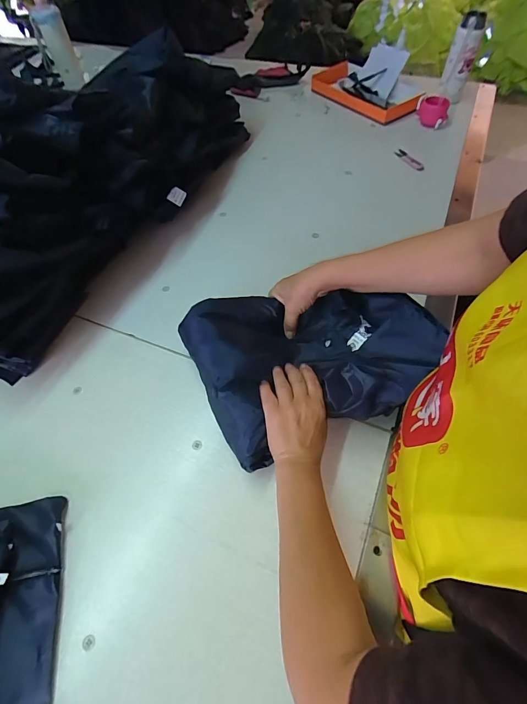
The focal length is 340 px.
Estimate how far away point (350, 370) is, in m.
0.421
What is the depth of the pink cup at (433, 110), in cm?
94.8
